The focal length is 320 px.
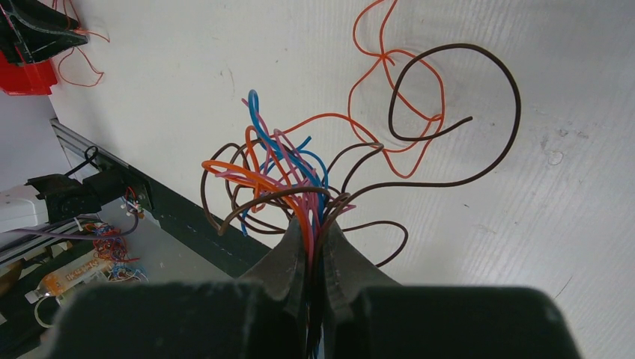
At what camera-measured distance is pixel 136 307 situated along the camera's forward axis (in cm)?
3.2

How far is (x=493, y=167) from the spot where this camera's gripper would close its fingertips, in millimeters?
161

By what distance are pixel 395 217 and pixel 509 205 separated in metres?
0.099

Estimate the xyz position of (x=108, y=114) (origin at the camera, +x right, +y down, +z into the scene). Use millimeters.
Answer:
(-384, -124, 586)

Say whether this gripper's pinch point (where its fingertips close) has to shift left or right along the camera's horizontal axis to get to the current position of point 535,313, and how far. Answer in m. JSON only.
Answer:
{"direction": "right", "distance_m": 0.023}

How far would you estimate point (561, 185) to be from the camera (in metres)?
0.217

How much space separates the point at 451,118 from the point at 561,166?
7.8cm

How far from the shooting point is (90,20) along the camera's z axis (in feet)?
1.557

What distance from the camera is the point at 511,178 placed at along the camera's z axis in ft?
0.768

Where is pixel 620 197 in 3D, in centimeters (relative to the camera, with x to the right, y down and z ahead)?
(19.1, 1.0, 20.2)

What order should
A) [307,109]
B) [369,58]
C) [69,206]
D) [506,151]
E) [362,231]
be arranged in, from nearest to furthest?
[506,151]
[369,58]
[307,109]
[362,231]
[69,206]

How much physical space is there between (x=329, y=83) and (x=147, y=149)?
402 millimetres

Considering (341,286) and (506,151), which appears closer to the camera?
(341,286)

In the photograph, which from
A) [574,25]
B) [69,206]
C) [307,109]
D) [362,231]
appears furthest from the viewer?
[69,206]

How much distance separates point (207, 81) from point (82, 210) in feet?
1.389

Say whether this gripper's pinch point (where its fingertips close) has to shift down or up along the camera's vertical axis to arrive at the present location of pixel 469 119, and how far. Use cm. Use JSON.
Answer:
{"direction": "up", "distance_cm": 6.3}

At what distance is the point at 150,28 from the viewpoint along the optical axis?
400 millimetres

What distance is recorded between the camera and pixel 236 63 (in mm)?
342

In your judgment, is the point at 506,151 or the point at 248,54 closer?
the point at 506,151

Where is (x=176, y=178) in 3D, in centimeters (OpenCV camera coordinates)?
(-23.7, -0.7, 53.8)

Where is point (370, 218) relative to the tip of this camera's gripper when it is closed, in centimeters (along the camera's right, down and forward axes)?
(5.4, 1.8, 18.0)

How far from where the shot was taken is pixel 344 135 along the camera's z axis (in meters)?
0.303

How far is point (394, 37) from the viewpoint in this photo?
23.8 cm

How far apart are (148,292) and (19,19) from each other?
53.6 cm

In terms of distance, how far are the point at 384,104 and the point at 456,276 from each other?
17.2cm

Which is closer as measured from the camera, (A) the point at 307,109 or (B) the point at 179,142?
(A) the point at 307,109

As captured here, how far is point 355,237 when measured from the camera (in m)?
0.354
